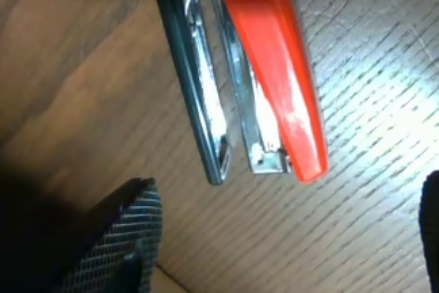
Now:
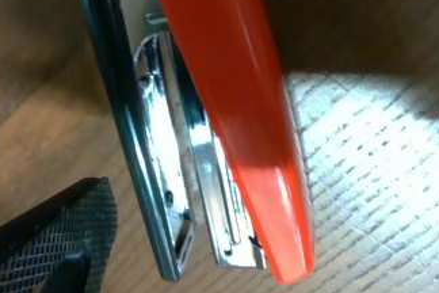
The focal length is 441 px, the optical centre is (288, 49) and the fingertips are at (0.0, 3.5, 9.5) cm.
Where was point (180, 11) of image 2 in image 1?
out of view
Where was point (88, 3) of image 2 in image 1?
out of view
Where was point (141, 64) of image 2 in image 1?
[190, 13]
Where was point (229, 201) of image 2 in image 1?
[260, 120]
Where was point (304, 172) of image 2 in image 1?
[317, 98]
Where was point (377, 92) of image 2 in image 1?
[372, 30]
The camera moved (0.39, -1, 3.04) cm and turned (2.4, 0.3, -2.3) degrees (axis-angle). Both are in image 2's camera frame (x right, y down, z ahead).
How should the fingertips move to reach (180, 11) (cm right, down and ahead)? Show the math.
Match in image 1: out of view, so can't triangulate
Depth by eye ~ 8.3 cm
Right of the camera = (x - centre x) * depth / focal length = (180 - 288) * 8.3 / 441 = -2.0 cm
Down from the camera = (y - centre y) * depth / focal length = (11 - 49) * 8.3 / 441 = -0.7 cm
From the fingertips = (right, down, depth) - fingertips = (-2.0, -0.7, 8.3) - (0.0, 3.5, 9.5) = (-2.0, -4.2, -1.2) cm
If I closed now, would that point be between the fingertips? no
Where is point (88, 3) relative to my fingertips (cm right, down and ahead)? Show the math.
Match in image 1: out of view, so can't triangulate
Depth by eye ~ 8.8 cm
Right of the camera = (x - centre x) * depth / focal length = (88 - 288) * 8.8 / 441 = -4.0 cm
Down from the camera = (y - centre y) * depth / focal length = (3 - 49) * 8.8 / 441 = -0.9 cm
From the fingertips = (right, down, depth) - fingertips = (-4.0, -0.9, 8.8) - (0.0, 3.5, 9.5) = (-4.0, -4.4, -0.7) cm
If I closed now, would that point be between the fingertips? no
